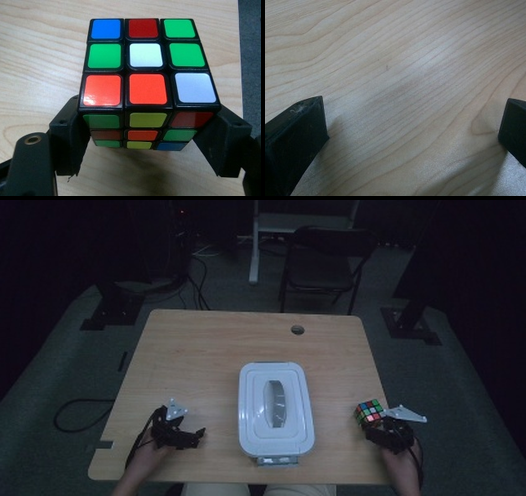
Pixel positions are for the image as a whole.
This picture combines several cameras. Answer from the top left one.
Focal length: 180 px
the spot at pixel x=113, y=148-to-spot at pixel x=231, y=53 depth gap (centimetres):
5.1
camera-to-cube at x=146, y=77 distance (centimetres):
7.2
the spot at pixel x=183, y=169 distance to camera (centimetres):
12.1
the spot at pixel x=236, y=158 distance from viewpoint (centimetres):
6.9
depth of the spot at pixel x=136, y=108 (centimetres):
6.6
viewer distance to the spot at pixel x=86, y=180 (centimetres):
11.3
depth of the spot at pixel x=241, y=123 (centimetres):
6.7
